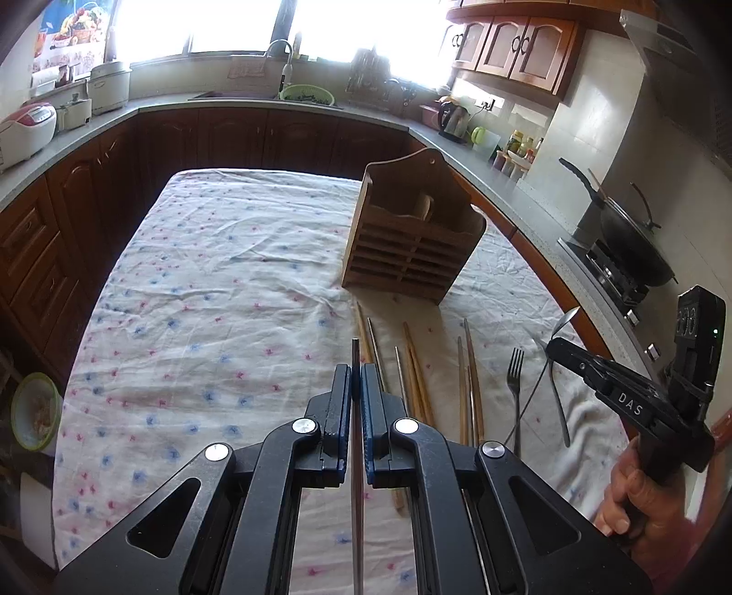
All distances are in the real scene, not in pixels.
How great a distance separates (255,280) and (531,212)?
33.36 inches

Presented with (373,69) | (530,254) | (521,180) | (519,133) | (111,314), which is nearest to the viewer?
(111,314)

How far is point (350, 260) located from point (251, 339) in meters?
0.15

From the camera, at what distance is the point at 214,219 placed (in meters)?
0.39

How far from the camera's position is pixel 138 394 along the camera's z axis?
192 mm

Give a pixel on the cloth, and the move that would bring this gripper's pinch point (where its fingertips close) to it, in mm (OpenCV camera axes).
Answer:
(206, 283), offset (-173, -54, 173)

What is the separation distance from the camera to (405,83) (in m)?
1.35

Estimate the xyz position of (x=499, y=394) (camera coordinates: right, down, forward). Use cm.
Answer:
(17.8, 11.4, 29.6)

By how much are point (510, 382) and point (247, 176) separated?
0.59m

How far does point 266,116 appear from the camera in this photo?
109.3 centimetres

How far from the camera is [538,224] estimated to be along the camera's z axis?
0.67 metres

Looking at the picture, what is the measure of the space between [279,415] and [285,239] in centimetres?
25.8

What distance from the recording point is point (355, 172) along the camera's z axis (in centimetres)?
140.1

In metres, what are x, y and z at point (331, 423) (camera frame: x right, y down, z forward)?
(-0.006, 0.036, 0.078)

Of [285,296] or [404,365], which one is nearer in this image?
[404,365]

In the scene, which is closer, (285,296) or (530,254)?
(285,296)

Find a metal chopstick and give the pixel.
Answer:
[356,362]

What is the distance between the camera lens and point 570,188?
0.73 meters

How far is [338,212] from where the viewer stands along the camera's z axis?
1.604 feet
